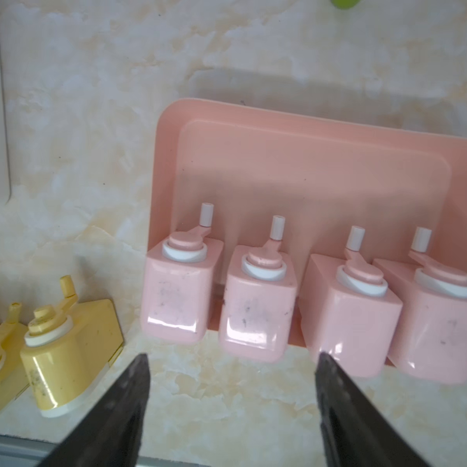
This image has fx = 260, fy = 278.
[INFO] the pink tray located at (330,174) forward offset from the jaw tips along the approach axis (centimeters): 17.5
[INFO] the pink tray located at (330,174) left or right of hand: right
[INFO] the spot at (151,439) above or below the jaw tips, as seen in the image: below
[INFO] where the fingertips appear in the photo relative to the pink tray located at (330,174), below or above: below
